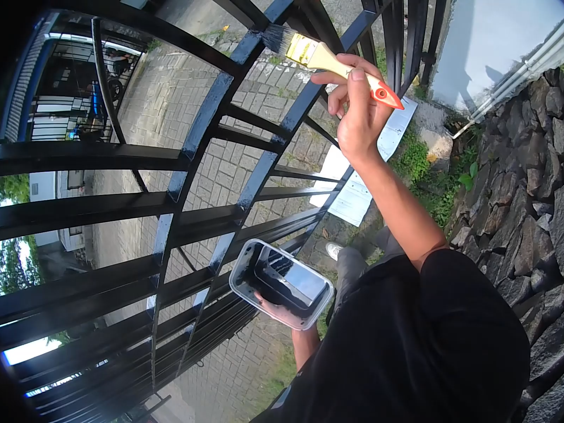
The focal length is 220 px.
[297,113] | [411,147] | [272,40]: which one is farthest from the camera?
[411,147]

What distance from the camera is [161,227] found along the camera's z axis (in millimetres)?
318

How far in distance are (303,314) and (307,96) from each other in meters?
0.435

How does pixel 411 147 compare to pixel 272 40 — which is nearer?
pixel 272 40

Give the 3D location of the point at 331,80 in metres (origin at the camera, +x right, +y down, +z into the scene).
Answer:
(0.050, -0.143, 0.199)

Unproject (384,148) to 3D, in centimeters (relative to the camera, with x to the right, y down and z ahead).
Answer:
(62.3, -39.5, 118.5)

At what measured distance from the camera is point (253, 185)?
46.6cm

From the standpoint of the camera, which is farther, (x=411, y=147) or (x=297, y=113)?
(x=411, y=147)

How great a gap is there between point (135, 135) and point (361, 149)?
373.3cm

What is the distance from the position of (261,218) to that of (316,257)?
515mm

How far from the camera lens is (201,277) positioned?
21.08 inches

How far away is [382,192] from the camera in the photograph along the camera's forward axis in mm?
268

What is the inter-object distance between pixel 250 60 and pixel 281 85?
1.542 metres

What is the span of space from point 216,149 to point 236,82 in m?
1.757

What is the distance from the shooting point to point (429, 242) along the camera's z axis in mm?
281

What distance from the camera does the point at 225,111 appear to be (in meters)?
0.259

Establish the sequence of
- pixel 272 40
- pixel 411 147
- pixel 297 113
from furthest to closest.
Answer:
pixel 411 147 → pixel 297 113 → pixel 272 40

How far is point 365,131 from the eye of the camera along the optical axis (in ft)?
0.674

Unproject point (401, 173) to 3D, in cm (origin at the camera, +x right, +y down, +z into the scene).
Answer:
(72.9, -24.0, 117.2)

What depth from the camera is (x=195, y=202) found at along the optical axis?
201.6 centimetres

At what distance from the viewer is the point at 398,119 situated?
43.17 inches

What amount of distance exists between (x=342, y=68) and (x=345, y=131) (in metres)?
0.071
